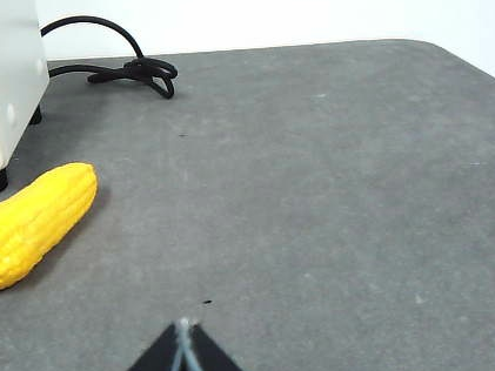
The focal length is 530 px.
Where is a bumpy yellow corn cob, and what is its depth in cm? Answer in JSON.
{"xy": [27, 227], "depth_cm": 32.6}
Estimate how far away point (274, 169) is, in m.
0.450
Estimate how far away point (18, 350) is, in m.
0.288
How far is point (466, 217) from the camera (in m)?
0.378
